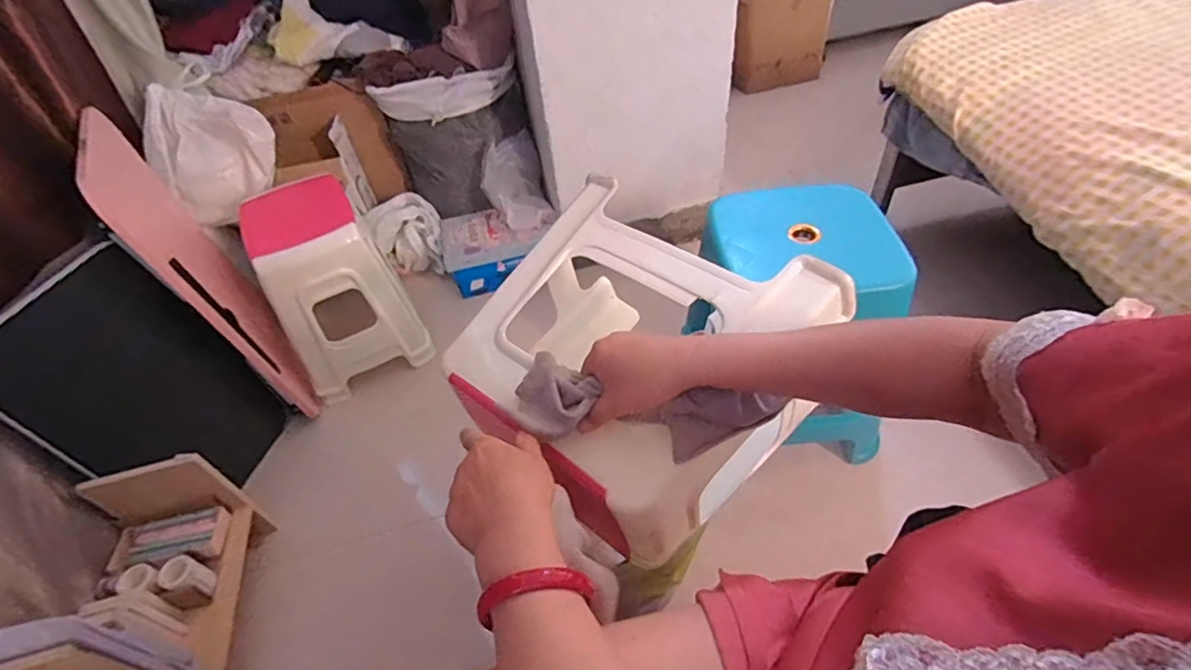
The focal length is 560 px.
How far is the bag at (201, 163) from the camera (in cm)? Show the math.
Endpoints: (211, 94), (211, 226)
Physical span ~ 27.9 cm
Apparent span = 226 - 94 = 132 px
Depth = focal length * physical span / apparent span = 560 * 27.9 / 132 = 118.4 cm
